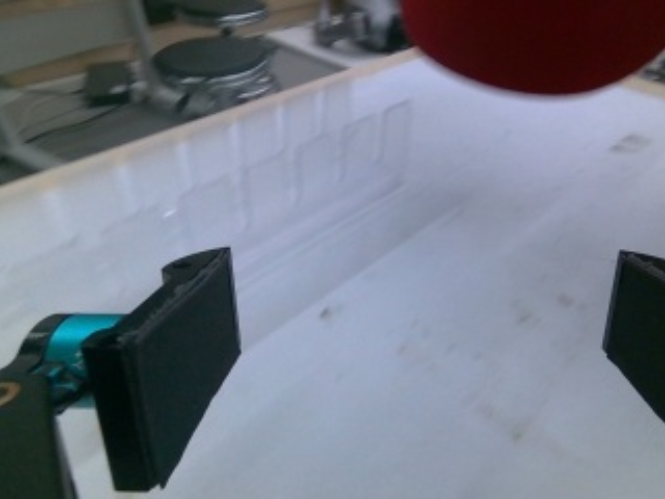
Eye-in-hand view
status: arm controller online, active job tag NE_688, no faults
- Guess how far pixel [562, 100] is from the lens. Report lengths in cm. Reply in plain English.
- It's 48.3 cm away.
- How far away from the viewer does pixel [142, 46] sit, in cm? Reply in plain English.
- It's 178.5 cm away.
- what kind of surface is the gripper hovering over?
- It's a white surface with some brownish smudges and a light wood-coloured rim.
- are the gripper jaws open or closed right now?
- The jaws are open, with a wide gap between them.
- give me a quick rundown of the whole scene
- Two black gripper pads are in the foreground, with a teal part next to the left one, over a scuffed white surface. A clear plastic piece with notched shapes runs along the left side, and something red and rounded pokes in from the top. Round dark stools and some cables are blurry in the background.
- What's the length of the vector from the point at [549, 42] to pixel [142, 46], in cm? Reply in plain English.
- Straight line: 191.3 cm.
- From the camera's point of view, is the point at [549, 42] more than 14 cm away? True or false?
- True.
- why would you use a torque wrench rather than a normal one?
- It lets you tighten a fastener to a set torque so you don't over- or under-tighten it.
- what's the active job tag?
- The active job tag is NE_688.
